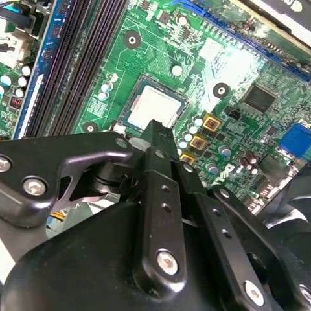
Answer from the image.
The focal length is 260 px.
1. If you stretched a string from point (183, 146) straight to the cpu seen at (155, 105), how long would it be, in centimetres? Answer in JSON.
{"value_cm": 4.1}
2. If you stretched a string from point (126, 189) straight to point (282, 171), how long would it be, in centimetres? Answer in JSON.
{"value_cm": 14.1}
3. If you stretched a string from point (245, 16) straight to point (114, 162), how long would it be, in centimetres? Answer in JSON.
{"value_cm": 8.7}
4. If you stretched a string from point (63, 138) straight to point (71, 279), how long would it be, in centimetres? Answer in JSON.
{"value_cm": 5.5}
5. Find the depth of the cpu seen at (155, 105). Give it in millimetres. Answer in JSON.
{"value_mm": 195}
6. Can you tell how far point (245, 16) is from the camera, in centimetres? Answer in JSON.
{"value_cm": 11.7}
